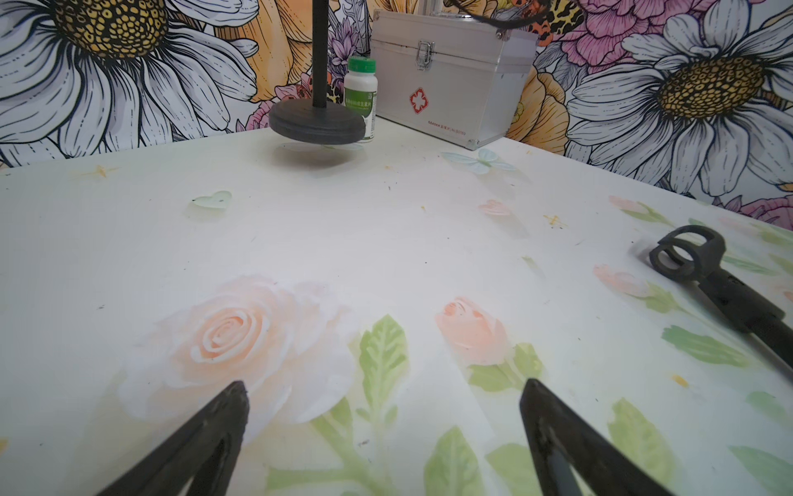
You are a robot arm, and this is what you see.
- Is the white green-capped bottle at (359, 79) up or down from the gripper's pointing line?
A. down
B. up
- B
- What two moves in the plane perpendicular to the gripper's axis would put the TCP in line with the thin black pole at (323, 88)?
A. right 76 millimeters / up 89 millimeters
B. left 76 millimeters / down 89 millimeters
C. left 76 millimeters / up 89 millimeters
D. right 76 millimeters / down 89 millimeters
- C
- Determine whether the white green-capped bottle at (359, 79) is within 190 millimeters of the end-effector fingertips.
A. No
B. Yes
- A
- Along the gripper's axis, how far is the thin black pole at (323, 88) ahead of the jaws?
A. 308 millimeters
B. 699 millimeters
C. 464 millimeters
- A
